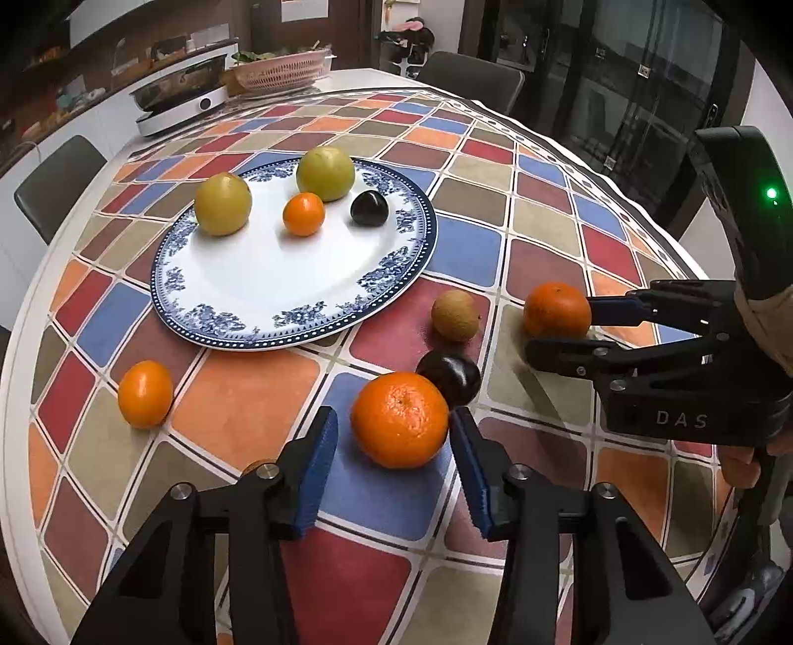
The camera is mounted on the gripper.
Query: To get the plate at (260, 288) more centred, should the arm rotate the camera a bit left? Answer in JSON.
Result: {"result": "yes"}
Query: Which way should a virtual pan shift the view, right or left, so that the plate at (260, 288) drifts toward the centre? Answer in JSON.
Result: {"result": "left"}
